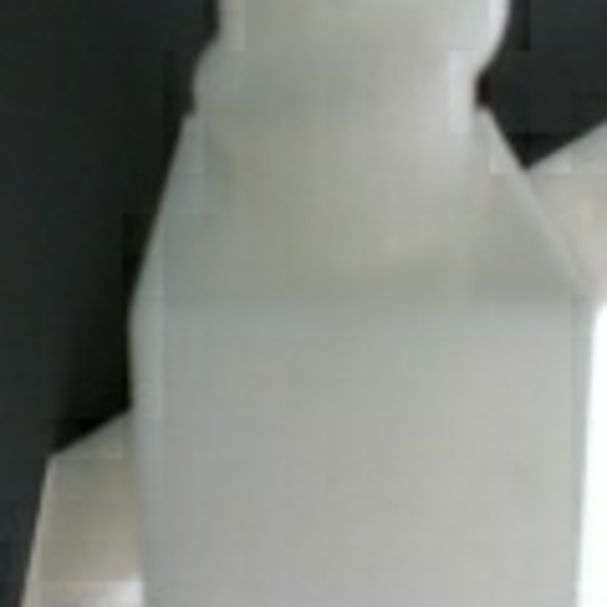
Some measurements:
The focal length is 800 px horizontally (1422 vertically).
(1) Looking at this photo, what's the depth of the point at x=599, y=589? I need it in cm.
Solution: 17.4 centimetres or so.
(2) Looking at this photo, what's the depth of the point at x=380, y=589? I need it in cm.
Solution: 6.2 centimetres or so.
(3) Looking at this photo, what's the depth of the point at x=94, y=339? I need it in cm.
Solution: 15.1 centimetres or so.
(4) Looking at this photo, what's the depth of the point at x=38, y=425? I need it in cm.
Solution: 15.5 centimetres or so.
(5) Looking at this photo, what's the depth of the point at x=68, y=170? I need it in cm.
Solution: 14.2 centimetres or so.
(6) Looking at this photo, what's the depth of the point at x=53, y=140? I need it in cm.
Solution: 14.1 centimetres or so.
